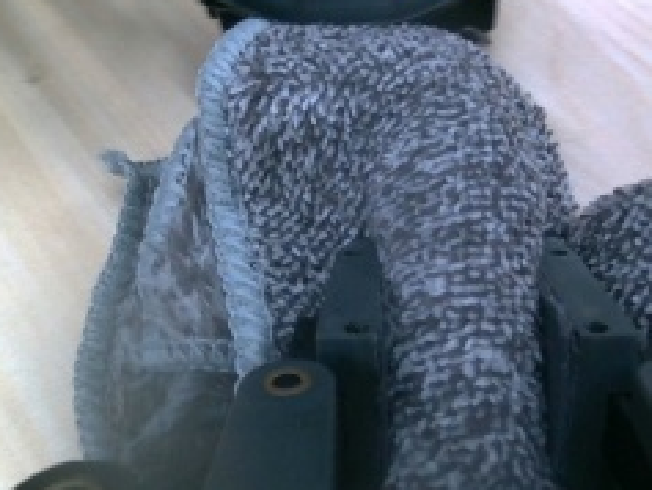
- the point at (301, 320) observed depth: 89 millimetres.
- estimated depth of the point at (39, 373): 129 millimetres.
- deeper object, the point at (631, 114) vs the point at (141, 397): The point at (631, 114).
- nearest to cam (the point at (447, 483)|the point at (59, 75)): The point at (447, 483).
